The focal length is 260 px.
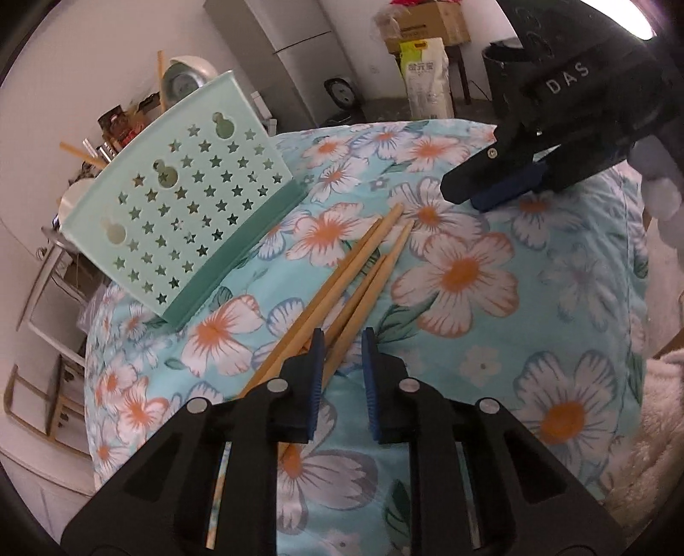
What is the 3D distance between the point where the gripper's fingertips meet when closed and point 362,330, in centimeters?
1.1

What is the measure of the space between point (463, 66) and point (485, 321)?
72.73 inches

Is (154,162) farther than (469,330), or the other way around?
(154,162)

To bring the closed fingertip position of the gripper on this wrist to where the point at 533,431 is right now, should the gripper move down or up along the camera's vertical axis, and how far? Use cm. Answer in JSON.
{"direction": "down", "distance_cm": 2.7}

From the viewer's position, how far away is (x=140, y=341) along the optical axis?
19.2 cm

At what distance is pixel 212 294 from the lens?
7.89 inches

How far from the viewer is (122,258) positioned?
0.492 feet

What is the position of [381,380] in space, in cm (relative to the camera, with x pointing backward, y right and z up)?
(-8.1, 1.2, -3.6)

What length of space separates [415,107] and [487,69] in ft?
1.584

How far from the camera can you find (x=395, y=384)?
0.260 feet

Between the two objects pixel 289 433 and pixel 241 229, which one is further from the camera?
pixel 241 229

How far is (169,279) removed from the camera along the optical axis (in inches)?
7.29

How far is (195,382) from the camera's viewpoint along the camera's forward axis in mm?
144

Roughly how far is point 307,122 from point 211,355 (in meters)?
2.087

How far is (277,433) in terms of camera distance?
6.4 cm

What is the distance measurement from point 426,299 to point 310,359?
0.066m

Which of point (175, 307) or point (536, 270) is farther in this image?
point (175, 307)

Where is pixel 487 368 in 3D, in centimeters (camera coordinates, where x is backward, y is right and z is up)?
(-9.3, 6.1, -4.1)

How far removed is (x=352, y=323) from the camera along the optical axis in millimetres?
134

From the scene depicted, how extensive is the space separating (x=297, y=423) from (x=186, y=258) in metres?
0.182

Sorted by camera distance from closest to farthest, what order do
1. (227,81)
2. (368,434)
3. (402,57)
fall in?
(368,434) → (227,81) → (402,57)

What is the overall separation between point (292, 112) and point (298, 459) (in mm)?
2241

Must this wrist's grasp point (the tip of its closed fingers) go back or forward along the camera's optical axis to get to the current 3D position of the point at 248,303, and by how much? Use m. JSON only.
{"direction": "forward", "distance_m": 0.038}

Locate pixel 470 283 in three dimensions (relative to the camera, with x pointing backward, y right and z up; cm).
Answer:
(-12.2, 6.4, -0.6)

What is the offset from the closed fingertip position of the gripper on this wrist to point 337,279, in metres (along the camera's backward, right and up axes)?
(-0.025, -0.003, 0.030)

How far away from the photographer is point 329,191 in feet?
0.731

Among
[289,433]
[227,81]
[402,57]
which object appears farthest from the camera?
[402,57]
